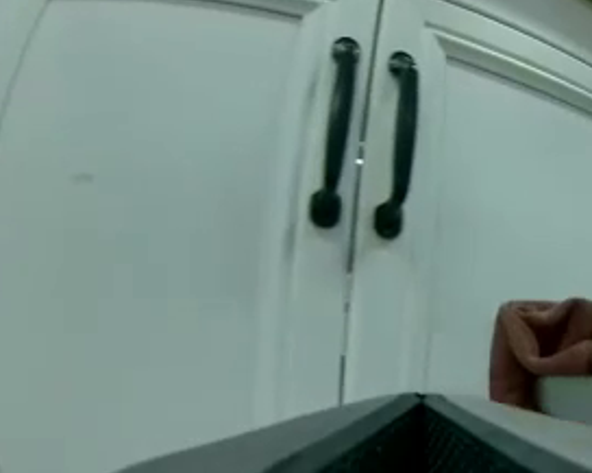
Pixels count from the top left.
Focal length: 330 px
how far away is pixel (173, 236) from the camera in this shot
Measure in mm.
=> Roughly 192 mm from the viewpoint.
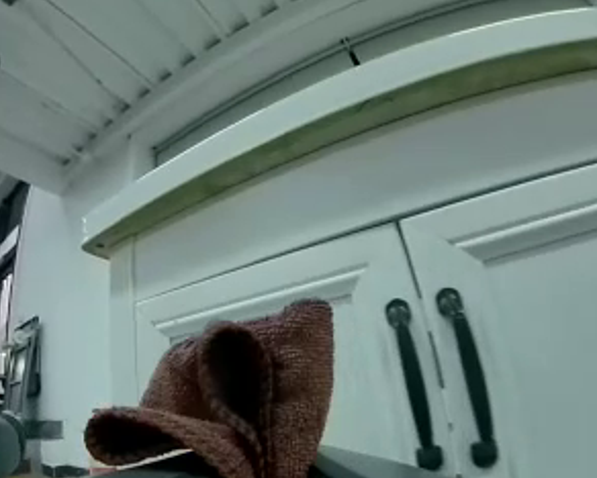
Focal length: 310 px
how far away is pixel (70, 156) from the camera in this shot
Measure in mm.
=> Roughly 2668 mm from the viewpoint.
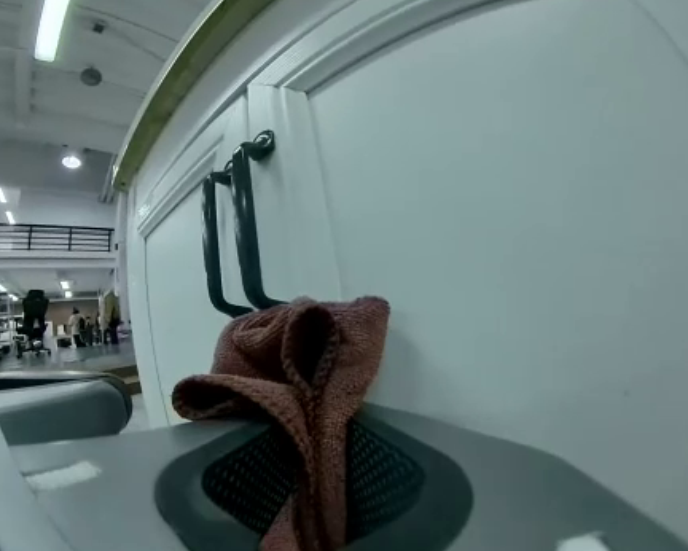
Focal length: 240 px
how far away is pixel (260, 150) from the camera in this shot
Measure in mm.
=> Roughly 129 mm from the viewpoint.
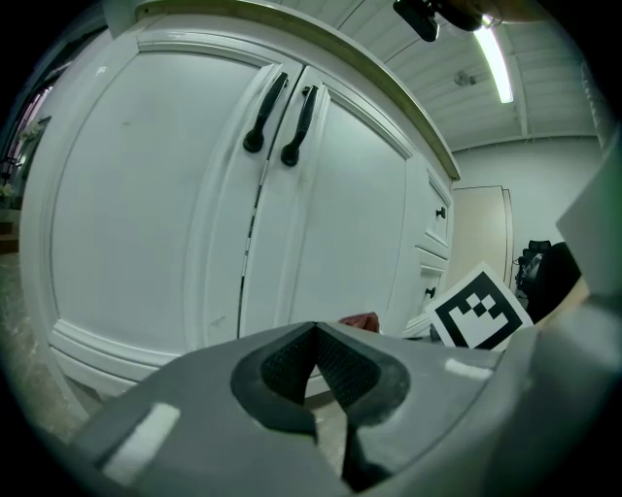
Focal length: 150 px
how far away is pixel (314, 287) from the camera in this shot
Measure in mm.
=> Roughly 160 mm from the viewpoint.
